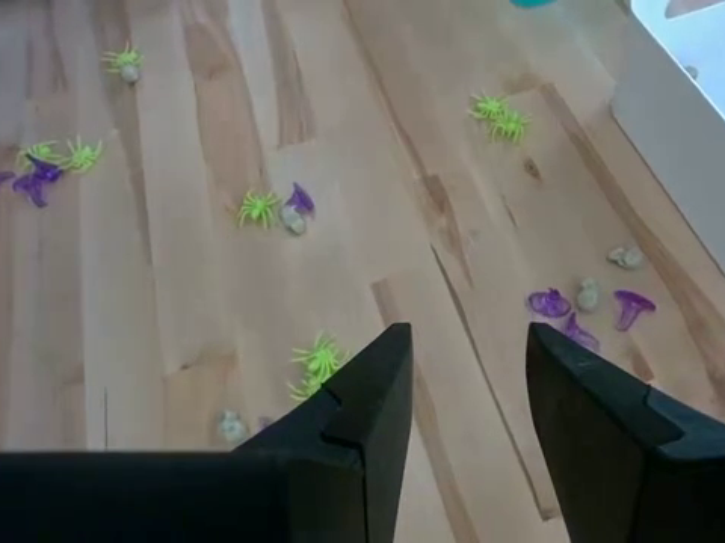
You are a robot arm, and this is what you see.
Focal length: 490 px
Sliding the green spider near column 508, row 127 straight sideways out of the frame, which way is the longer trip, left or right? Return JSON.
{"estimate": "left"}
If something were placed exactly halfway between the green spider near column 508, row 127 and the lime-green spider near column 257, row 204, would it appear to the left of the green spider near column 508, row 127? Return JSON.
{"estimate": "yes"}
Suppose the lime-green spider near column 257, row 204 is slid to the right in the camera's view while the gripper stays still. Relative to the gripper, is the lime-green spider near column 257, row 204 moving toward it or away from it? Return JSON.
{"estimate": "toward it"}
